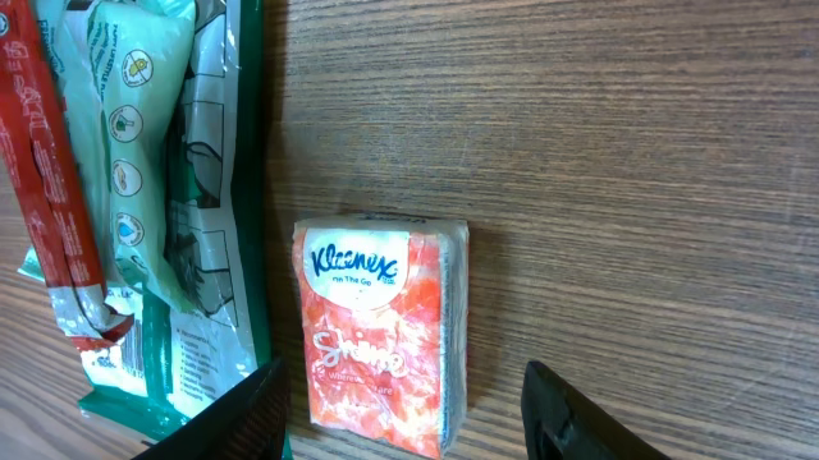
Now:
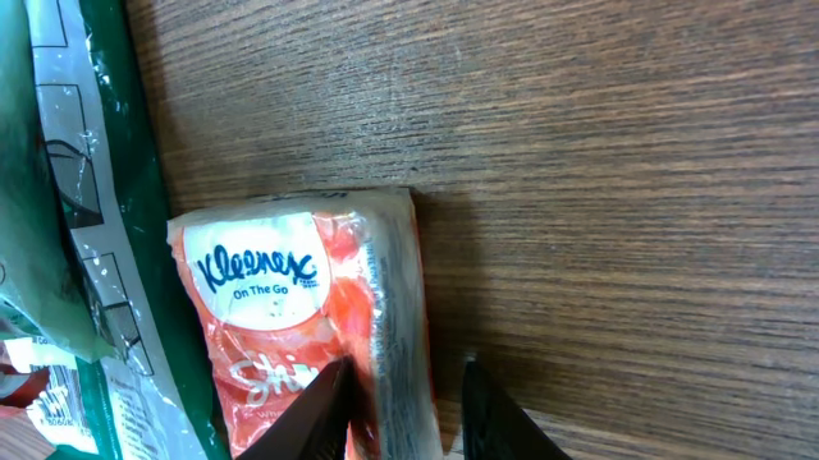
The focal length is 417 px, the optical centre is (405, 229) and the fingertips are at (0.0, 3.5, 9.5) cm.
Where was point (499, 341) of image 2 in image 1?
[509, 326]
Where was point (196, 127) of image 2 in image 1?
[302, 146]
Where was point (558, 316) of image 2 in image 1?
[552, 312]
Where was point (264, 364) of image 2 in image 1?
[337, 337]
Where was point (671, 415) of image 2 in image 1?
[613, 382]
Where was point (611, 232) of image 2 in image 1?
[592, 263]
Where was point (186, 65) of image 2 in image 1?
[304, 101]
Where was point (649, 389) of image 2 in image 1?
[602, 364]
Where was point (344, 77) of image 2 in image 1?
[431, 136]
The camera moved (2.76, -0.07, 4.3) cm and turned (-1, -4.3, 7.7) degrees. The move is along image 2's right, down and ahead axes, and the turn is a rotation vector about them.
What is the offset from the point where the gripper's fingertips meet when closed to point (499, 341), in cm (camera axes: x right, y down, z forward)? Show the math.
Match in image 1: (509, 326)
Lens distortion: small
Corrected for the turn = (509, 326) rotated by (1, 4.3, -7.7) degrees = (554, 303)
Parallax in x = 554 − 499 = 55 px
Pixels from centre = 554 − 405 = 149 px
Depth = (focal length × move right − pixels from centre × move ahead) / parallax = (417 × 2.76 − 149 × 4.3) / 55 = (1150.92 − 640.7) / 55 = 510.22 / 55 = 9.3 cm
Right of the camera = (x − centre x) × depth / focal length = (499 − 405) × 9.3 / 417 = 2.1 cm
Down from the camera = (y − centre y) × depth / focal length = (341 − 229) × 9.3 / 417 = 2.5 cm
Offset = (right, down, depth) − fingertips = (2.1, 2.5, 9.3) − (0.0, 3.5, 9.5) = (2.1, -1.0, -0.2) cm
Would the fingertips close on that exact spot? maybe
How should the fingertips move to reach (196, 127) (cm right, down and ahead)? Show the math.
Match in image 1: (302, 146)
Lens distortion: small
Corrected for the turn = (302, 146) rotated by (1, 4.3, -7.7) degrees = (324, 152)
Parallax in x = 324 − 196 = 128 px
Pixels from centre = 324 − 405 = -81 px
Depth = (focal length × move right − pixels from centre × move ahead) / parallax = (417 × 2.76 − (-81) × 4.3) / 128 = (1150.92 − (-348.3)) / 128 = 1499.22 / 128 = 11.7 cm
Right of the camera = (x − centre x) × depth / focal length = (196 − 405) × 11.7 / 417 = -5.9 cm
Down from the camera = (y − centre y) × depth / focal length = (127 − 229) × 11.7 / 417 = -2.9 cm
Offset = (right, down, depth) − fingertips = (-5.9, -2.9, 11.7) − (0.0, 3.5, 9.5) = (-5.9, -6.4, 2.2) cm
Would the fingertips close on that exact spot? no
